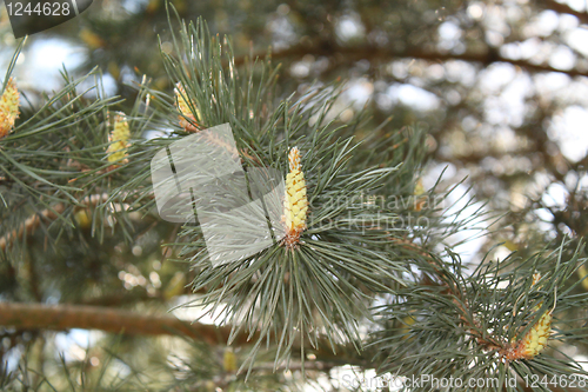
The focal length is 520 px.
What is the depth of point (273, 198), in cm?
24.1
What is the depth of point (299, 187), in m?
0.227
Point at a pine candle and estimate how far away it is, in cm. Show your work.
Position in the image: (294, 200)
Edges: (294, 245), (295, 147)
Size in the image = √((295 − 294)² + (245 − 147)²) = 98 px
Actual size ≈ 4.3 cm
Depth = focal length × actual size / size in the image = 520 × 4.3 / 98 = 22.8 cm
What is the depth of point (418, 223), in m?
0.308
